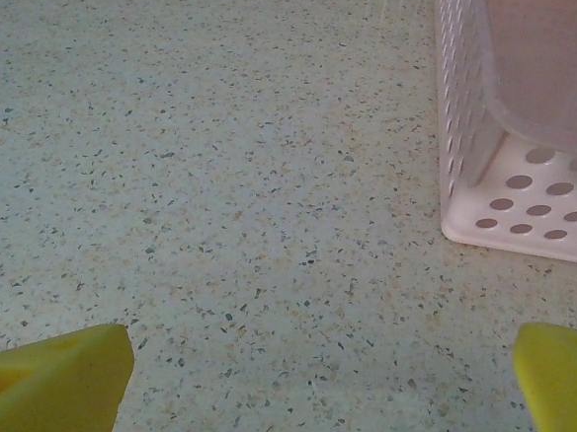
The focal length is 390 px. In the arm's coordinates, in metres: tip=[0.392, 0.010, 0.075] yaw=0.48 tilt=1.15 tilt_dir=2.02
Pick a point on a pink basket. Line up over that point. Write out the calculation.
Pink basket: at (535, 31)
Where the gripper would land: (310, 403)
Error right in the picture ≈ 0.176 m
Error up in the picture ≈ 0.268 m
Picture right, in the arm's axes = (cos(yaw), sin(yaw)) = (cos(0.48), sin(0.48)) = (0.887, 0.462)
Picture up, in the arm's axes = (-sin(yaw), cos(yaw)) = (-0.462, 0.887)
Move = error right · picture right + error up · picture up = 0.176 · (0.887, 0.462) + 0.268 · (-0.462, 0.887) = (0.032, 0.319) m
New position = tip + move = (0.392, 0.010) + (0.032, 0.319) = (0.424, 0.329) m
Distance to move = √(0.032² + 0.319²) = 0.321 m
Lined up to begin with (within 0.02 m)? 0.321 ≥ 0.02, so no
